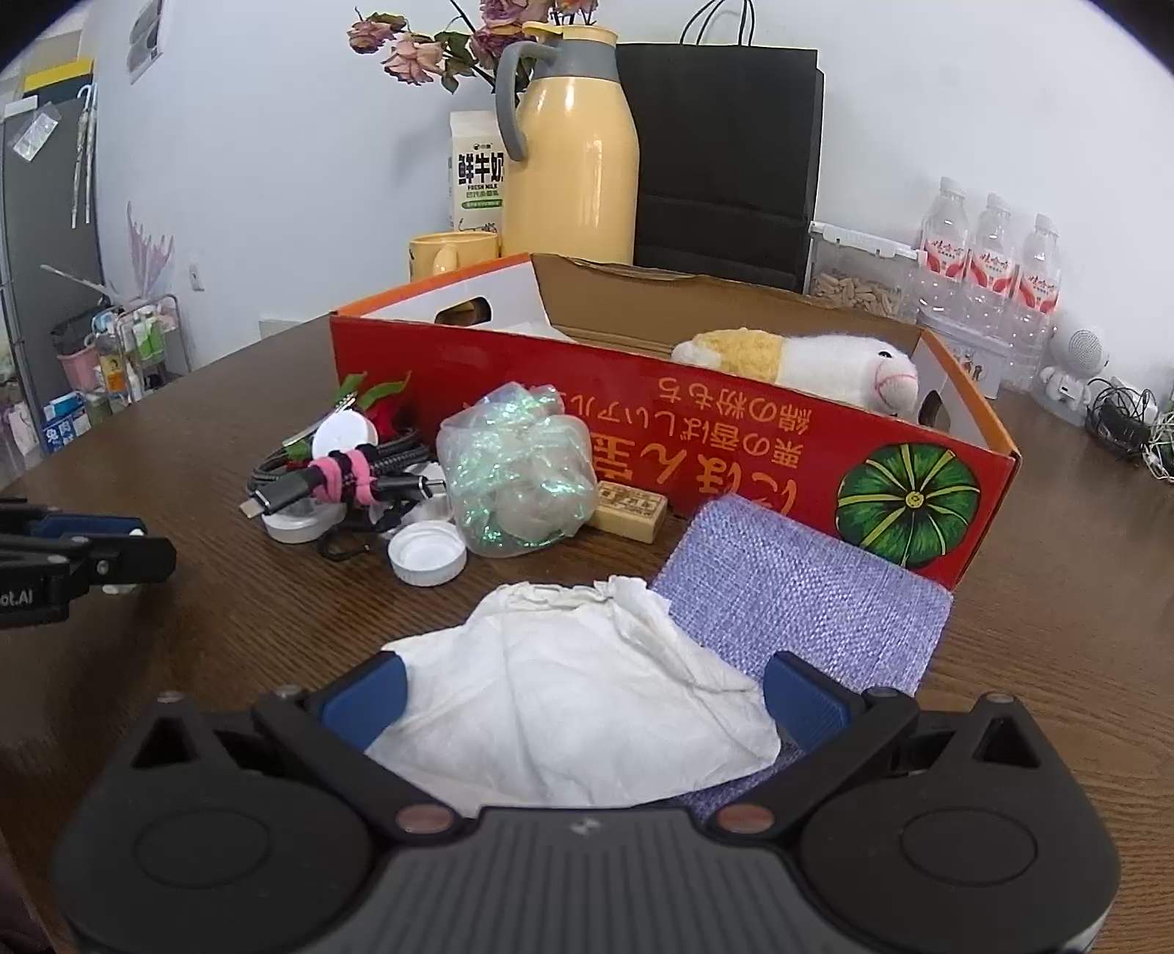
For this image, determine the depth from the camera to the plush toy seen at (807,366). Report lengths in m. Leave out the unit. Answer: 0.216
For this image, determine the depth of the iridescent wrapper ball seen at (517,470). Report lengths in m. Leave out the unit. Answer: 0.186
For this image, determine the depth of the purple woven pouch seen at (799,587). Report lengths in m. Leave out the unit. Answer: 0.168
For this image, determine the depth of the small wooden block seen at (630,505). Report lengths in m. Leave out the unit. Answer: 0.226
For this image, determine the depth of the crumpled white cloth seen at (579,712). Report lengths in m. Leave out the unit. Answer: 0.122
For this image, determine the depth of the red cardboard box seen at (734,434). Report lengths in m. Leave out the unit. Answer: 0.204
